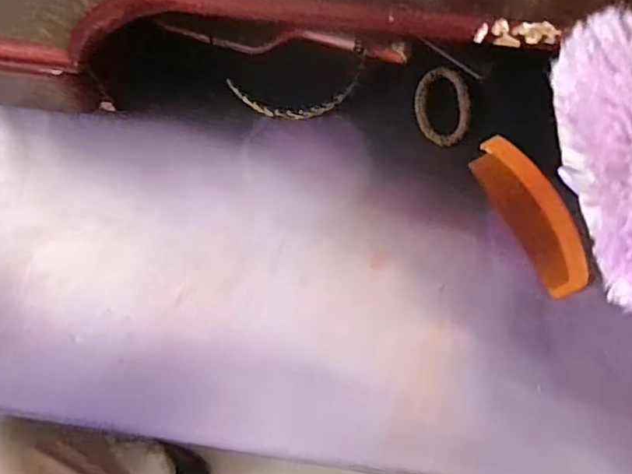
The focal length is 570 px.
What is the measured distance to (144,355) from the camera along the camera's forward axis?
470mm

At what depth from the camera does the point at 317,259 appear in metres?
0.477

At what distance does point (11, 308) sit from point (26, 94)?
0.198 meters

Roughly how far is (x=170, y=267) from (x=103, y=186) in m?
0.101

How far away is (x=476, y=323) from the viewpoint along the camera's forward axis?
0.458 metres

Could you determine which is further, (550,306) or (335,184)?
(335,184)

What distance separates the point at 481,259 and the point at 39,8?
39.5cm

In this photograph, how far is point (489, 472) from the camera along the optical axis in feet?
1.379

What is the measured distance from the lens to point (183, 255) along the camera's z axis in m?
0.491

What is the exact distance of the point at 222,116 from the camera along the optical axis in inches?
20.74

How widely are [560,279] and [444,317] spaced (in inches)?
3.87

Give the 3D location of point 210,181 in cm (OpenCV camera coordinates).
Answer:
(-9.2, -4.8, 50.9)

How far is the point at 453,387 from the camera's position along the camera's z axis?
445 mm

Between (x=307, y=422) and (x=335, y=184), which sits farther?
(x=335, y=184)

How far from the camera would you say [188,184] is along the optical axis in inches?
20.13

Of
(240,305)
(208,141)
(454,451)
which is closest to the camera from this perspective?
(454,451)

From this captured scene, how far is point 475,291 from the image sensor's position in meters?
0.463

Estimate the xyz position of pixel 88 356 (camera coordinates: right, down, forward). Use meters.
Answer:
(-0.185, 0.098, 0.473)

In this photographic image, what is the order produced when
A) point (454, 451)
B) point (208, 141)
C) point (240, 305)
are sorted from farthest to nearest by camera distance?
1. point (208, 141)
2. point (240, 305)
3. point (454, 451)

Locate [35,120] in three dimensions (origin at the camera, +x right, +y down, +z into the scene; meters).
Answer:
(-0.259, -0.108, 0.547)

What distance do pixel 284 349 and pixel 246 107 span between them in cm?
22.1

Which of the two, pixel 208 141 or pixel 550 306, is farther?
pixel 208 141

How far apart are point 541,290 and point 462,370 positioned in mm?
91
